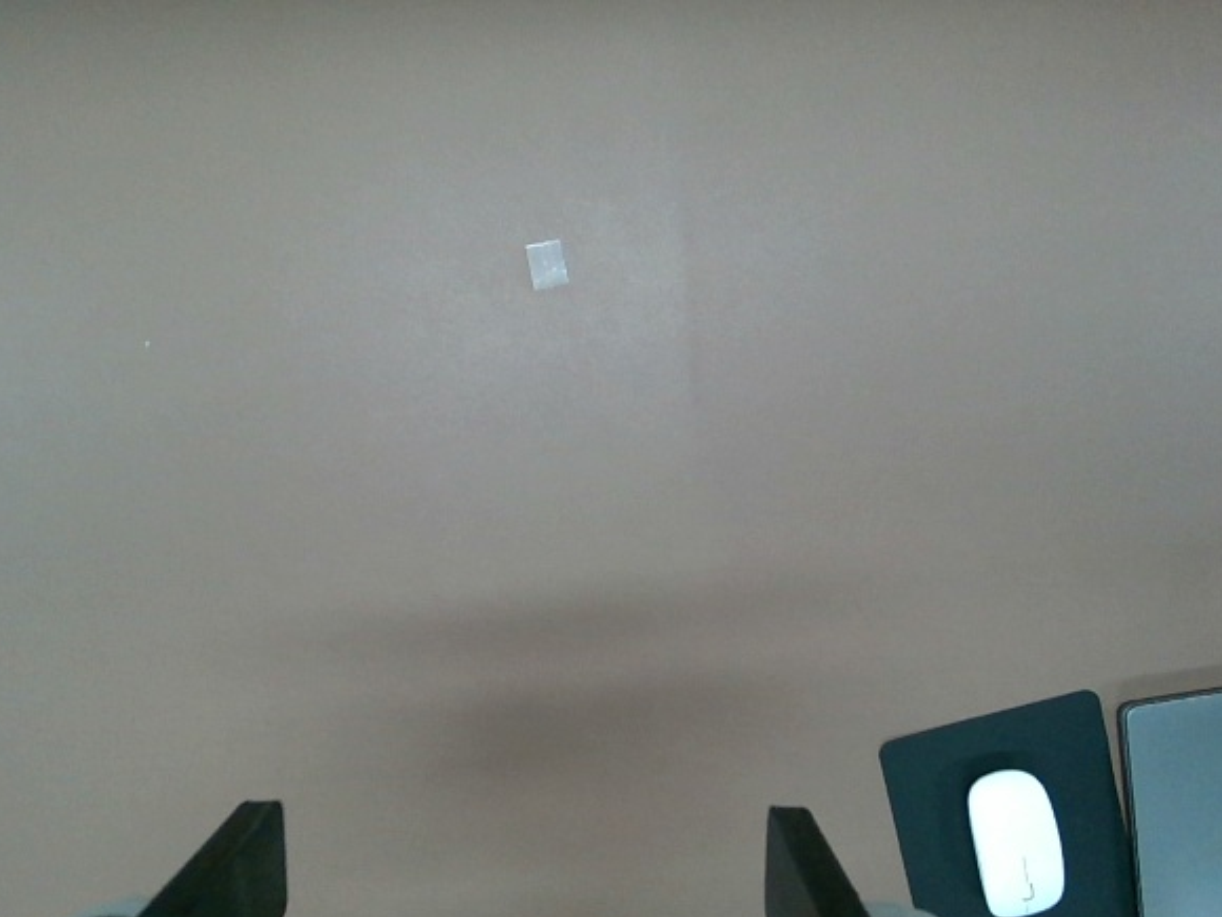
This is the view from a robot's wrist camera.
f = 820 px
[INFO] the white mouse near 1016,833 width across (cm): 5.8
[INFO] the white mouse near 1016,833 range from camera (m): 0.573
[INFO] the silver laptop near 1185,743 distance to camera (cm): 57.8
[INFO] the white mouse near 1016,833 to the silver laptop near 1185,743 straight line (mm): 138
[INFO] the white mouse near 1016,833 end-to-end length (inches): 4.2
